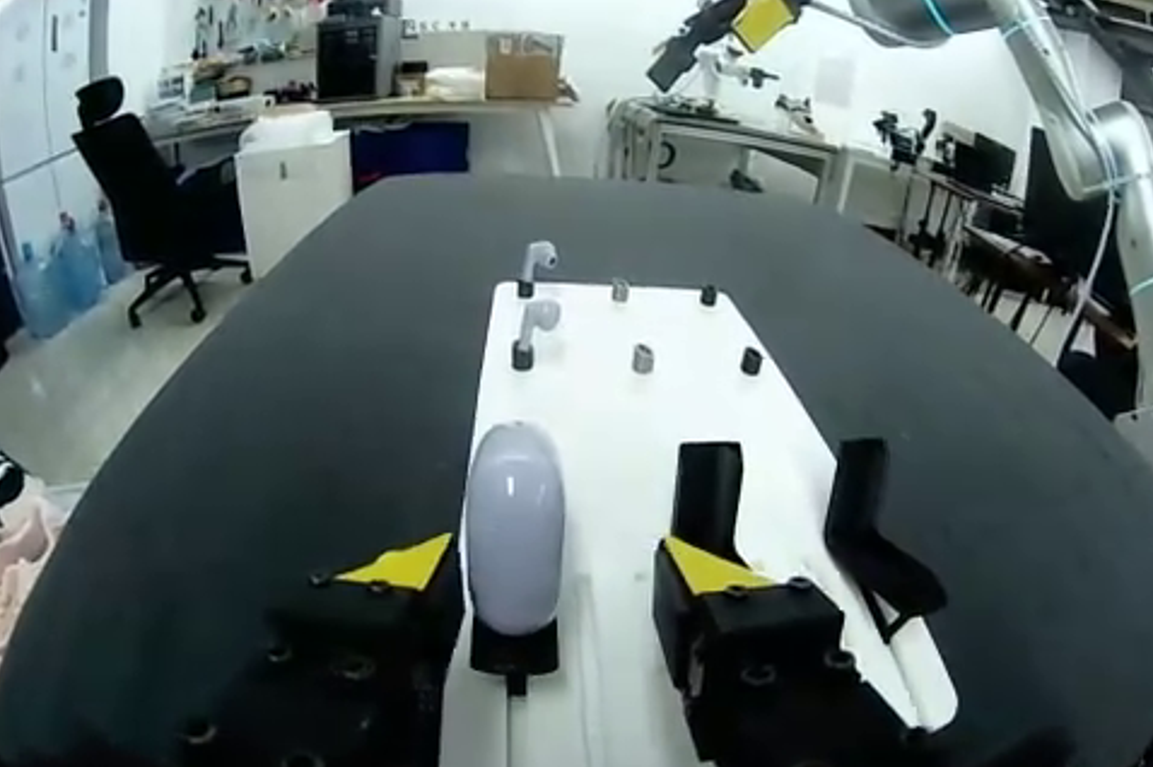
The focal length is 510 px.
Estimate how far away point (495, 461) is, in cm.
11.3
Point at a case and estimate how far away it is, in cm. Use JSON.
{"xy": [512, 527], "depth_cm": 10.6}
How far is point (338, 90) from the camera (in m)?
2.20
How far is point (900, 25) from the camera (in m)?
0.33
